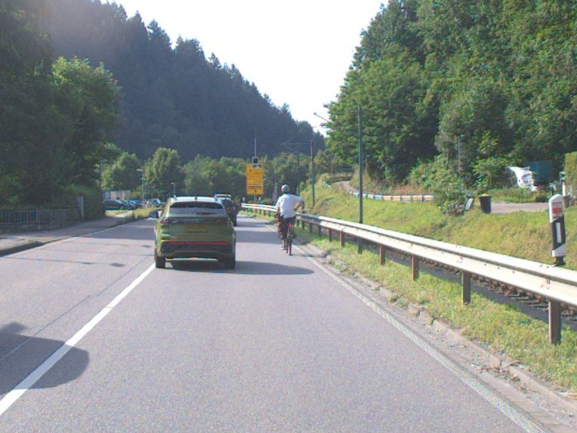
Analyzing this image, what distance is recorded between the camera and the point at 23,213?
49.7 m

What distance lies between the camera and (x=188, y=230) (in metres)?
22.7

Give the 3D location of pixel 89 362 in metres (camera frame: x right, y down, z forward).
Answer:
(-1.84, 1.28, 10.28)

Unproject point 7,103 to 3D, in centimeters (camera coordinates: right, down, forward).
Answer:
(-1266, -488, 4994)

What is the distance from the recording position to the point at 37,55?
171 feet

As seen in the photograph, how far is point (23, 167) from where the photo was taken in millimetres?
49201

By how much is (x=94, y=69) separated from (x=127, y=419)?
6628 centimetres

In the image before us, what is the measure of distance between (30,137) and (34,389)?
42096mm

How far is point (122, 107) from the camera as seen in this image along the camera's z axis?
72.8 metres

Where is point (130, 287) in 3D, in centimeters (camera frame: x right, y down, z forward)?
(-265, 114, 1862)

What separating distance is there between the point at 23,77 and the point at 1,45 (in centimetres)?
171

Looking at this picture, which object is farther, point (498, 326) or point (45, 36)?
point (45, 36)

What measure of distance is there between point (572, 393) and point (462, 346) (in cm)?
325

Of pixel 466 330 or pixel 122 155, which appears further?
pixel 122 155

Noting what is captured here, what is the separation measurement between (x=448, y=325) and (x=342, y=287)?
640cm

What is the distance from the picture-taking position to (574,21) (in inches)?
3069

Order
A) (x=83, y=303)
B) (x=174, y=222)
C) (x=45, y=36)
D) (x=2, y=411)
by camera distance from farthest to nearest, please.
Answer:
(x=45, y=36)
(x=174, y=222)
(x=83, y=303)
(x=2, y=411)

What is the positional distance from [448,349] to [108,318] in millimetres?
4638

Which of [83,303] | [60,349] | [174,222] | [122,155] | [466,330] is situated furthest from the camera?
[122,155]

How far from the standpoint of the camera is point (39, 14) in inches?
2113

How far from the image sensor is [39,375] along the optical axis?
959 cm

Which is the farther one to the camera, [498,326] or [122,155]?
[122,155]

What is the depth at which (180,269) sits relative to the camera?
23501mm
